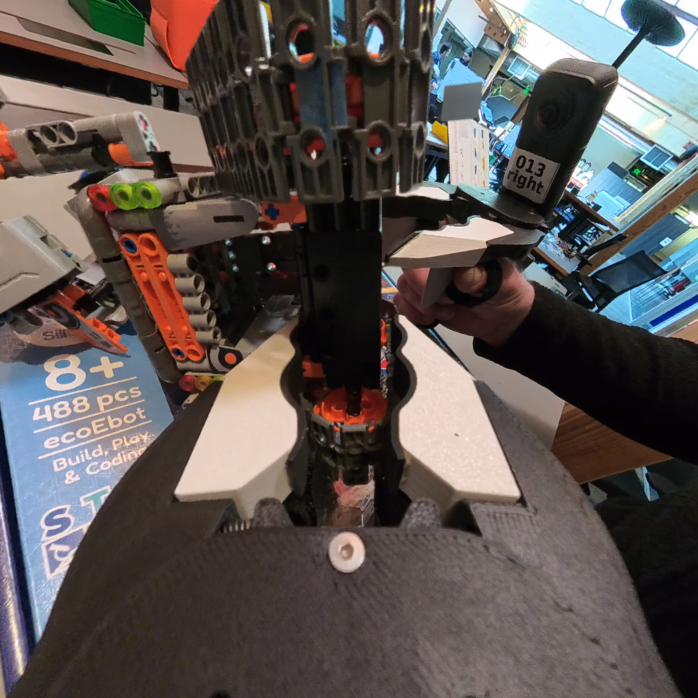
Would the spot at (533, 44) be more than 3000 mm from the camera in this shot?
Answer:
Yes
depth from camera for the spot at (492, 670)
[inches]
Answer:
~1.5 in
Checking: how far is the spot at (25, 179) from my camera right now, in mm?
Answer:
~276 mm
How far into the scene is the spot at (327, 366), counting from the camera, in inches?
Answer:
~4.7 in
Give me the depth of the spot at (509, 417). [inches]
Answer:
~3.1 in
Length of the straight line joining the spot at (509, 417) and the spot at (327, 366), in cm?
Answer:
~6.7 cm
